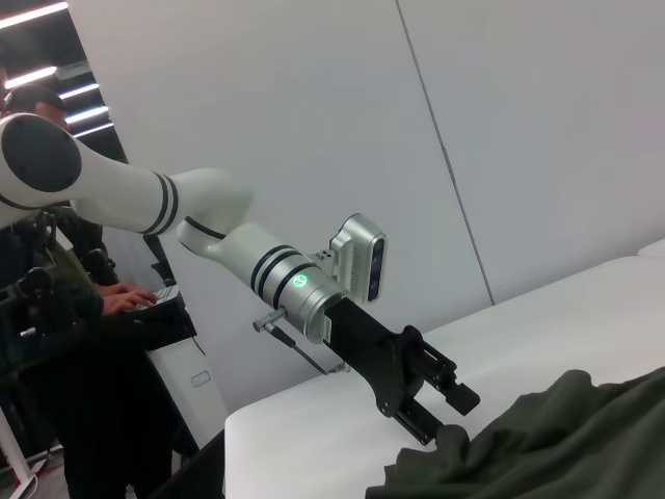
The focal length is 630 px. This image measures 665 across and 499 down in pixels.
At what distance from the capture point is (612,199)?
90.4cm

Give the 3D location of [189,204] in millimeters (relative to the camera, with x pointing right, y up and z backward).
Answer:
(-139, 44, -587)

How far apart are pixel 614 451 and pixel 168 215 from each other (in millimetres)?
402

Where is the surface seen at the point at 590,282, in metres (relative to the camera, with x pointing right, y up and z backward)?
(0.323, -0.039, -0.814)

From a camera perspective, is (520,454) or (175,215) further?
(175,215)

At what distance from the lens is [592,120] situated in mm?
892

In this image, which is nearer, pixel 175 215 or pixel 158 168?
pixel 175 215

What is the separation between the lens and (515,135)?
2.881 feet

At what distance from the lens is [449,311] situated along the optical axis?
2.893ft

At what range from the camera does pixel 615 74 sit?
35.11 inches

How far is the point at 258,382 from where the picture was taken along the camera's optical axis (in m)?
0.862

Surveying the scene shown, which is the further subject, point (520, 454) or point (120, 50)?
point (120, 50)

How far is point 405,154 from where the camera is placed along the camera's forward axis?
0.859m

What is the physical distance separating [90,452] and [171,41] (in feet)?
4.008

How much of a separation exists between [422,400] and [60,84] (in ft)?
15.851

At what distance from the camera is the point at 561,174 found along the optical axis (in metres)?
0.891

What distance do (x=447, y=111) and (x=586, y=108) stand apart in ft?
0.658
